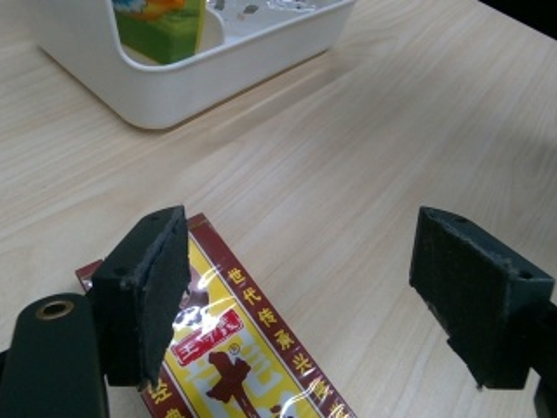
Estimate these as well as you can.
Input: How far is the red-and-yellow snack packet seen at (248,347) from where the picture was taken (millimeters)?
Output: Approx. 144 millimeters.
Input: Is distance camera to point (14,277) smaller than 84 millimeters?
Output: Nope.
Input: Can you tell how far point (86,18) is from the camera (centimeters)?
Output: Approx. 17.9 centimeters.
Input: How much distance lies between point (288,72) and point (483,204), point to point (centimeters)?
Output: Approx. 17.5 centimeters.
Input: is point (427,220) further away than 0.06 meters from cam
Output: Yep.
